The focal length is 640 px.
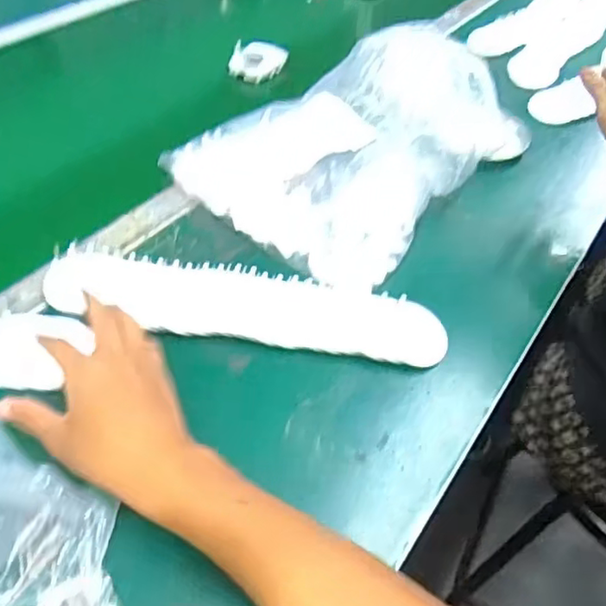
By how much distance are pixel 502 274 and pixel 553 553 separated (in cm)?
75.9

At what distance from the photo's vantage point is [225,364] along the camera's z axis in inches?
19.82

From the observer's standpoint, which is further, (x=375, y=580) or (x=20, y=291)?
(x=20, y=291)

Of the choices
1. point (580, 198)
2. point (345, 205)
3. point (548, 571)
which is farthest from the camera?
point (548, 571)

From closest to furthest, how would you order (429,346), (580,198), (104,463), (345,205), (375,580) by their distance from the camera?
(375,580), (104,463), (429,346), (345,205), (580,198)

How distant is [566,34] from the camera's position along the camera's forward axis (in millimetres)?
1005

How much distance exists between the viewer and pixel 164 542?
39.3 cm

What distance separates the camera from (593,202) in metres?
0.71

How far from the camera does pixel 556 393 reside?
754 millimetres

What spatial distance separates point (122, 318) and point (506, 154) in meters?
0.47

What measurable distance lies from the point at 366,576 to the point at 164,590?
0.13 m

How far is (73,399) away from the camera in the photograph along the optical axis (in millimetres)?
399

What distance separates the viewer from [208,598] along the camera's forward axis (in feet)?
1.27

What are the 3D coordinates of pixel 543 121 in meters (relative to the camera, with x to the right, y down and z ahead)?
(0.316, -0.239, 0.838)

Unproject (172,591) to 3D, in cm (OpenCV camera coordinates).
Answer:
(-7.9, 17.4, 38.4)

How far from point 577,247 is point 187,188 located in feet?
1.32

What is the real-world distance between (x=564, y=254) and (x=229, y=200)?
34.1 centimetres

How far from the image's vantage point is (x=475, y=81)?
0.67m

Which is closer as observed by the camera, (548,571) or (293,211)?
(293,211)

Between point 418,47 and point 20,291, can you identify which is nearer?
point 20,291

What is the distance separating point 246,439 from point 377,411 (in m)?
0.10

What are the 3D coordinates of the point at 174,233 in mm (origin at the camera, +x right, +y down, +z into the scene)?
(-122, -66, 607)

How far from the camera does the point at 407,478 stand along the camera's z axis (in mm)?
452
